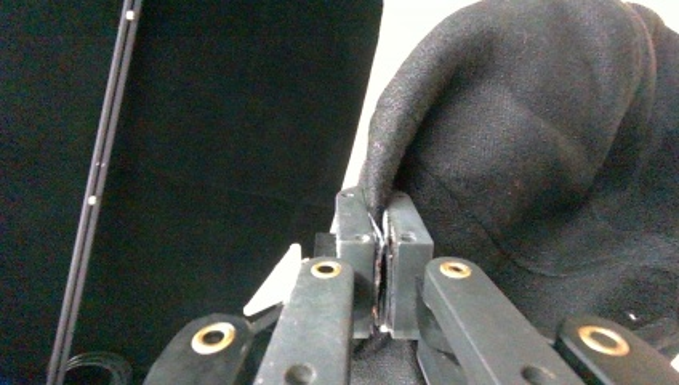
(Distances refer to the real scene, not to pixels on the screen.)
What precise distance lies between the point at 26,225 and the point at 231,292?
0.68 meters

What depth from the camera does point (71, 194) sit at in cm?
103.6

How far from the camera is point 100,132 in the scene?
1005 millimetres

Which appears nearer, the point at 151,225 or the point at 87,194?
the point at 87,194

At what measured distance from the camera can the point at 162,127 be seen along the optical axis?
1.12 m

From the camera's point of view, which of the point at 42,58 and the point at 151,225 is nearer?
the point at 42,58

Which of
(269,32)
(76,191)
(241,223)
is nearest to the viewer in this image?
(76,191)

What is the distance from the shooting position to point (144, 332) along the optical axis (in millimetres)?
1277

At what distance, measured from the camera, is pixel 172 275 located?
126.0 centimetres

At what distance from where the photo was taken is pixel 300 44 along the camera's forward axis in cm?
123.3

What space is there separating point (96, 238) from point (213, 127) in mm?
518

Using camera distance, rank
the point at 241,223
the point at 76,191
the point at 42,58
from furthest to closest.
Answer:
the point at 241,223 → the point at 76,191 → the point at 42,58

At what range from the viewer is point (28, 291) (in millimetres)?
1059

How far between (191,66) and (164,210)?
0.49 meters

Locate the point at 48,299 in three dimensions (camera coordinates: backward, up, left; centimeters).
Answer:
(-108.8, -33.7, 91.3)

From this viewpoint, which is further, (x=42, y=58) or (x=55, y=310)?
(x=55, y=310)

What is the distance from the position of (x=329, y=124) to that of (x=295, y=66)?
9.66 inches

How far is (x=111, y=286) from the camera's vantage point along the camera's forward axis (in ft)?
3.87

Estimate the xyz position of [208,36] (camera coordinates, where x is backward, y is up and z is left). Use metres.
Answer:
(-1.109, 0.499, 0.416)

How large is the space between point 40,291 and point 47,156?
42.7 centimetres

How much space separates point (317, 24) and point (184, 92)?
51.7cm

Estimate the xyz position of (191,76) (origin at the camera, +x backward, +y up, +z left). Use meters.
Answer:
(-1.118, 0.373, 0.476)

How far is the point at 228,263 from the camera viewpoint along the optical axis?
1338 mm
